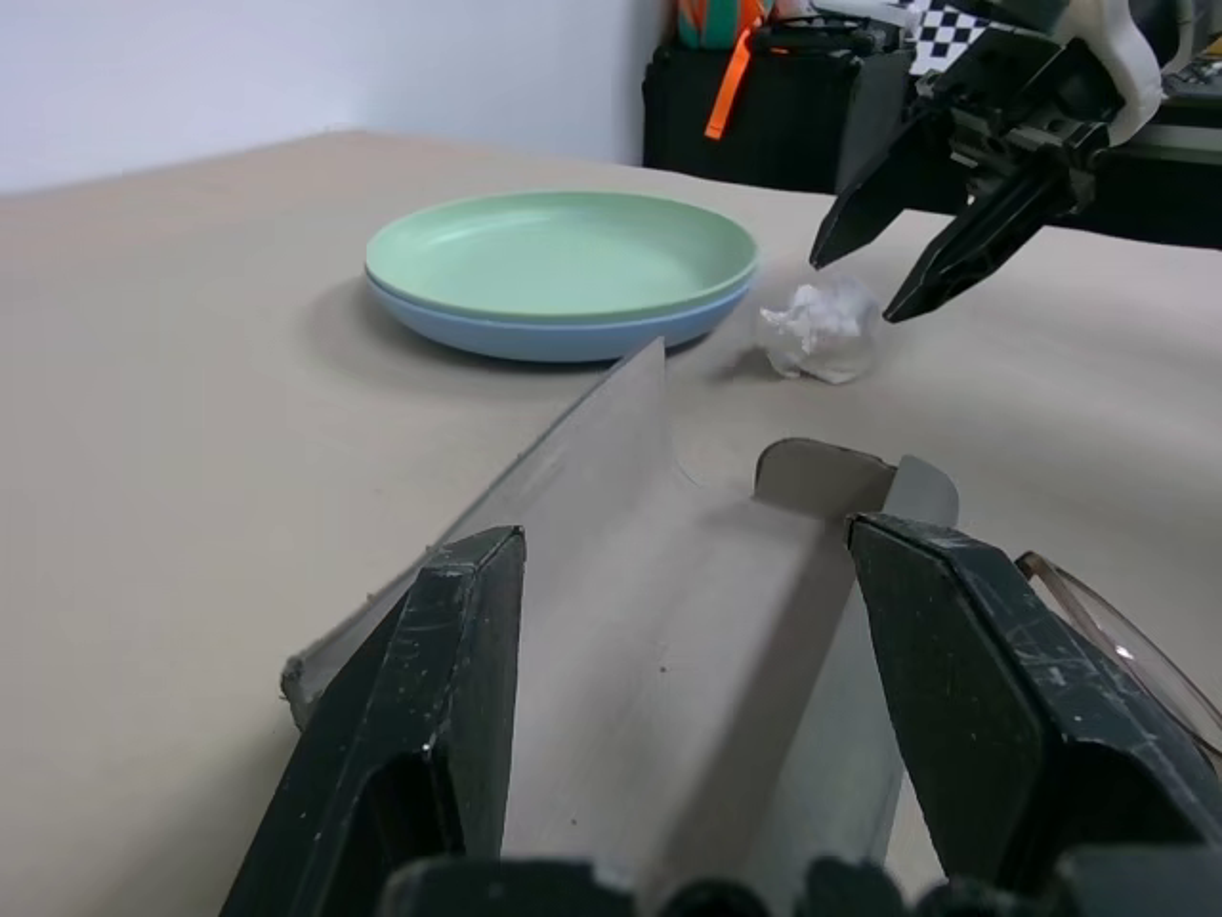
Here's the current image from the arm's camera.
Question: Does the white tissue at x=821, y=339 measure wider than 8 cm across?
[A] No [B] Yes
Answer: A

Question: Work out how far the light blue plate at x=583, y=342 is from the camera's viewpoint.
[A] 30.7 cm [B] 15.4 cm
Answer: A

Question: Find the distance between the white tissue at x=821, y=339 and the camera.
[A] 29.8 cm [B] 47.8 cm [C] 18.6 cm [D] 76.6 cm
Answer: A

